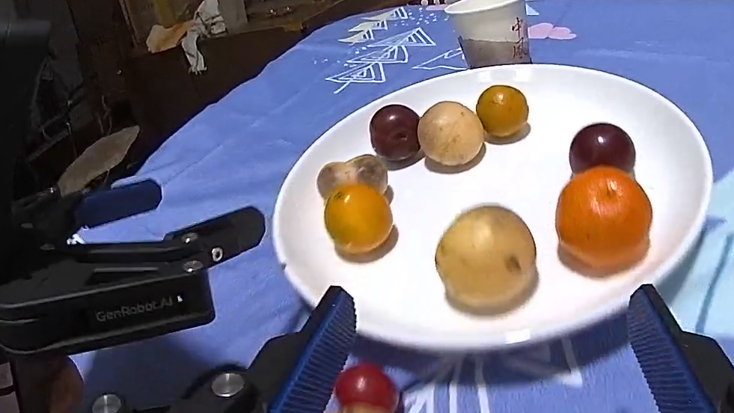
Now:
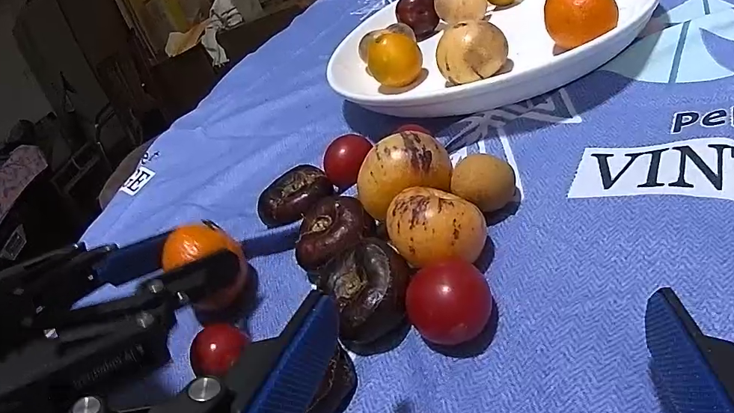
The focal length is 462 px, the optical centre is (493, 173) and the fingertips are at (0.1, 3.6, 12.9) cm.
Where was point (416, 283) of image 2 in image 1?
out of view
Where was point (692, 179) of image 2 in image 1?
out of view
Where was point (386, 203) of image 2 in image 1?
out of view
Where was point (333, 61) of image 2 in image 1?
[283, 195]
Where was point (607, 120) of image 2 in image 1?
[614, 388]
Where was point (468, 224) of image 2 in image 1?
out of view
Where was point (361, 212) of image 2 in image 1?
out of view
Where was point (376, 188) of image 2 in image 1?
out of view
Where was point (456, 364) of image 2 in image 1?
out of view
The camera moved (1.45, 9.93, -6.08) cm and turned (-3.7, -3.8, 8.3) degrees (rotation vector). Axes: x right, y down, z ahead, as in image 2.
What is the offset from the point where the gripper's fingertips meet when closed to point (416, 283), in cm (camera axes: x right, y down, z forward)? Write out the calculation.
In image 1: out of view, so can't triangulate
Estimated depth ≈ 15.5 cm
Right of the camera ≈ -2.7 cm
Down from the camera ≈ 3.8 cm
From the fingertips = (right, down, depth) − fingertips = (-2.7, 3.8, 15.5) − (0.1, 3.6, 12.9) = (-2.8, 0.2, 2.6) cm
If I closed now, would that point be between the fingertips? no
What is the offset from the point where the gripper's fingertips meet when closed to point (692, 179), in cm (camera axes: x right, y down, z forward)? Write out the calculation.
In image 1: out of view, so can't triangulate
Estimated depth ≈ 18.2 cm
Right of the camera ≈ 8.4 cm
Down from the camera ≈ 0.2 cm
From the fingertips = (right, down, depth) − fingertips = (8.4, 0.2, 18.2) − (0.1, 3.6, 12.9) = (8.3, -3.4, 5.3) cm
If I closed now, would that point be between the fingertips? no
